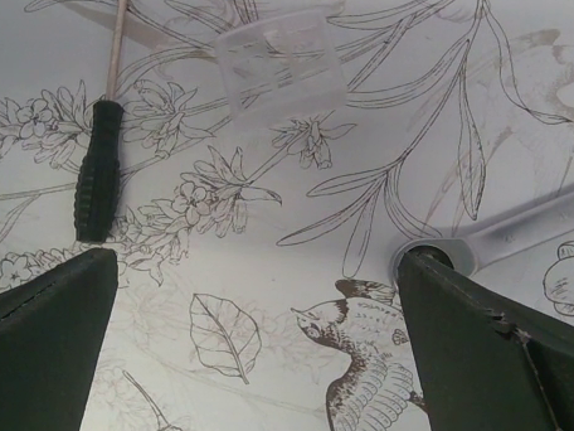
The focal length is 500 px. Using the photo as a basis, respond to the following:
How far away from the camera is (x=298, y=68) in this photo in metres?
0.264

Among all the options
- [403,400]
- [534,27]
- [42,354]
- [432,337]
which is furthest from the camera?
[534,27]

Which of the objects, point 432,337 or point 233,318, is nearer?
point 432,337

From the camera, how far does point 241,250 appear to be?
253mm

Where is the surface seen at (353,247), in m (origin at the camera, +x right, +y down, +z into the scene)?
(0.033, 0.016, 0.251)

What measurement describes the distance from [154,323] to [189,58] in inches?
5.60

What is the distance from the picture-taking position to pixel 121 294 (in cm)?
25.2

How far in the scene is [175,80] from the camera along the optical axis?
0.265 meters

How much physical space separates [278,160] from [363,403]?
0.127 meters

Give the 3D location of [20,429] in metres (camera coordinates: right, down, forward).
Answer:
(-0.049, 0.039, 0.088)

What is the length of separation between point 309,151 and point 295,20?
7.4 centimetres

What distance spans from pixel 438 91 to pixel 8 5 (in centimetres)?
24.7

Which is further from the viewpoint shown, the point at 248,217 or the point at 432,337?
the point at 248,217

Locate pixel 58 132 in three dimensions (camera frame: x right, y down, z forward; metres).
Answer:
(-0.125, -0.045, 0.264)

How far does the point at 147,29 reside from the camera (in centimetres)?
26.9

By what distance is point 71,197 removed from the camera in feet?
0.850

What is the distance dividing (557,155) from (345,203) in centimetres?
10.9

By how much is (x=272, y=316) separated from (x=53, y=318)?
156 mm

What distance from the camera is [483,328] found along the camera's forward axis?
0.326ft

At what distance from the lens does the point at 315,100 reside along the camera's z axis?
0.857ft

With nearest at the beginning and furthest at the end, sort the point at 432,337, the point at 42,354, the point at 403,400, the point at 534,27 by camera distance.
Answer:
the point at 42,354, the point at 432,337, the point at 403,400, the point at 534,27

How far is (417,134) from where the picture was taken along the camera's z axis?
25.7 centimetres

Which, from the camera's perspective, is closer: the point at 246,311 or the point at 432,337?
the point at 432,337
